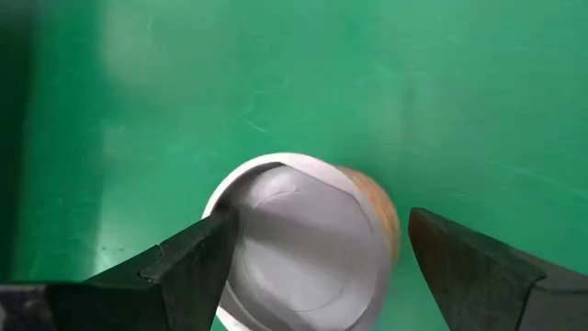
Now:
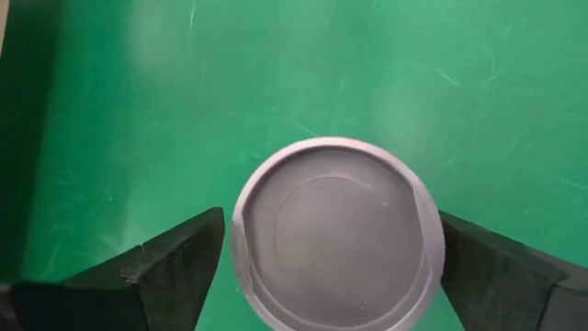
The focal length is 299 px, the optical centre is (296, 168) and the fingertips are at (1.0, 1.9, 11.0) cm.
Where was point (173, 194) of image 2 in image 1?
[140, 194]
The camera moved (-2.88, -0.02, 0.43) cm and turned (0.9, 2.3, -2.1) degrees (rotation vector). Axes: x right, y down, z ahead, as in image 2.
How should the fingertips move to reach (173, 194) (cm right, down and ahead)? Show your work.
Same point in image 1: (140, 194)
Lens distortion: small
Without the rotation = (140, 194) rotated by (-0.9, -2.3, 2.1) degrees = (123, 193)
Shift in x = 123 - 173 = -50 px
Pixels from centre = 123 - 296 = -173 px
Depth = (focal length * move right - pixels from centre * move ahead) / shift = (299 * (-2.88) - (-173) * 0.43) / (-50) = (-861.12 - (-74.39)) / (-50) = -786.73 / (-50) = 15.7 cm
Right of the camera = (x - centre x) * depth / focal length = (173 - 296) * 15.7 / 299 = -6.5 cm
Down from the camera = (y - centre y) * depth / focal length = (194 - 168) * 15.7 / 299 = 1.4 cm
Offset = (right, down, depth) - fingertips = (-6.5, 1.4, 15.7) - (1.0, 1.9, 11.0) = (-7.5, -0.5, 4.7) cm
Would the fingertips close on that exact spot? no
